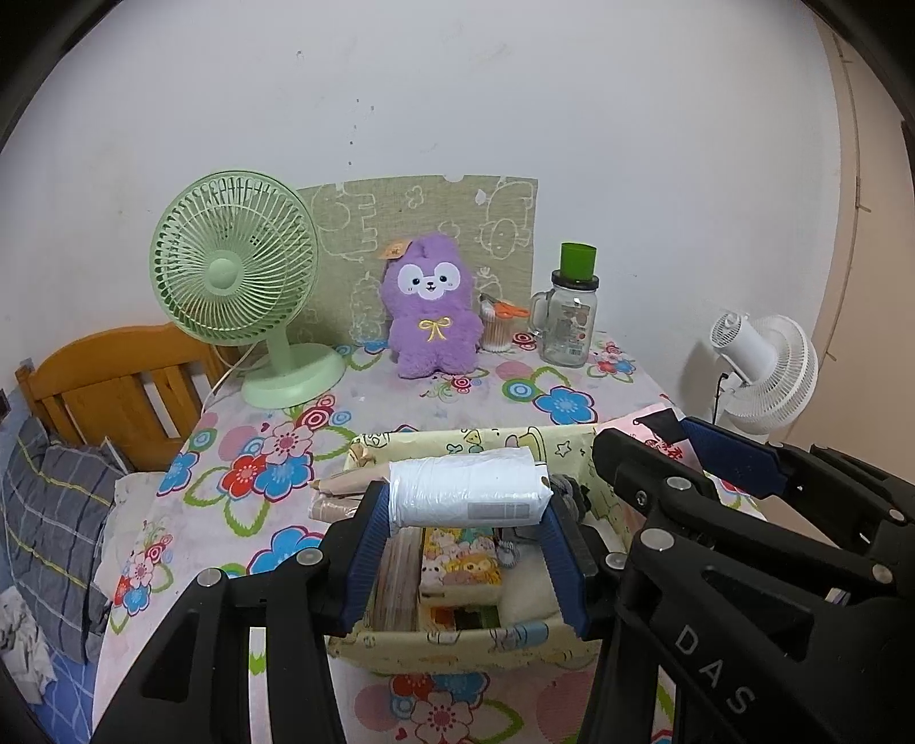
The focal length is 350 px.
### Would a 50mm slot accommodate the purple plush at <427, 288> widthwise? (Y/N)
N

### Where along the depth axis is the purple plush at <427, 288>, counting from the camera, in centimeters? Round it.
around 47cm

